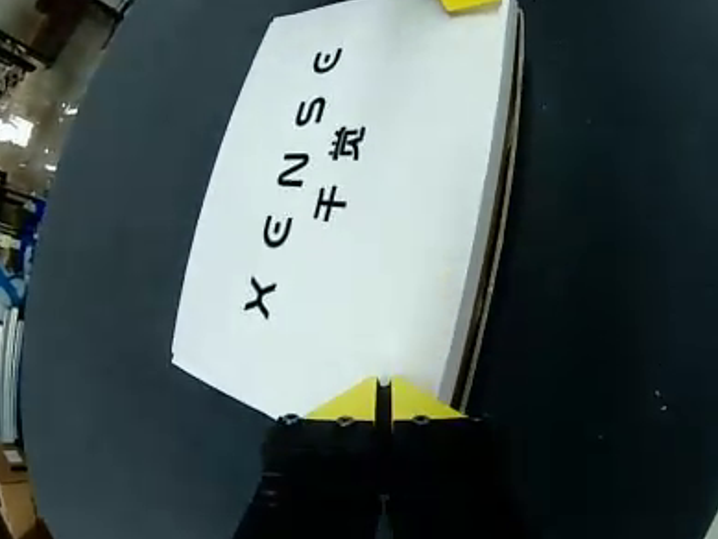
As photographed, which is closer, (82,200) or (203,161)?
(203,161)

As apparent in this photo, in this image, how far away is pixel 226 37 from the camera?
26.9 centimetres

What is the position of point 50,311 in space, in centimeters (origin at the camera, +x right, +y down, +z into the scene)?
(-36.1, 5.6, 35.0)

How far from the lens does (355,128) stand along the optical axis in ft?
0.44

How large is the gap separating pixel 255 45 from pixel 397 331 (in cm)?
24.5

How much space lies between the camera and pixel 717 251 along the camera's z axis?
0.379 ft

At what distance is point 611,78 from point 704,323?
12.4cm

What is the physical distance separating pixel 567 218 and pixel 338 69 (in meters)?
0.12

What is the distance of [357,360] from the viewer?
0.12 m

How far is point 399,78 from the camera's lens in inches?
5.04

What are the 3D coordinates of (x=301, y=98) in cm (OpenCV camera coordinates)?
(-2.5, -7.1, 15.2)

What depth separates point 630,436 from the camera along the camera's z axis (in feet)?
0.41

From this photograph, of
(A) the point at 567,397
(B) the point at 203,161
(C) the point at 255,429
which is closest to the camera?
(A) the point at 567,397

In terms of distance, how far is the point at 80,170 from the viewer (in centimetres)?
35.8

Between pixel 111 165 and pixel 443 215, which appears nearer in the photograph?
pixel 443 215

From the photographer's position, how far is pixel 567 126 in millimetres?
152

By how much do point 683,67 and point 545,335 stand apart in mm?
157

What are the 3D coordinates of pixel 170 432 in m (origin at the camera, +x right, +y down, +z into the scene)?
(-0.131, 0.115, 0.232)

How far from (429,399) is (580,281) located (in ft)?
0.29

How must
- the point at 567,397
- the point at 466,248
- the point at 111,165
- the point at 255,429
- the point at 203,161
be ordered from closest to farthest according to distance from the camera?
the point at 466,248 < the point at 567,397 < the point at 255,429 < the point at 203,161 < the point at 111,165

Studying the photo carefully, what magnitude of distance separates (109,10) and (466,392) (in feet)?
12.49

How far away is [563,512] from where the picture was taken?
0.13 metres

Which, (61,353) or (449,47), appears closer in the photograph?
(449,47)
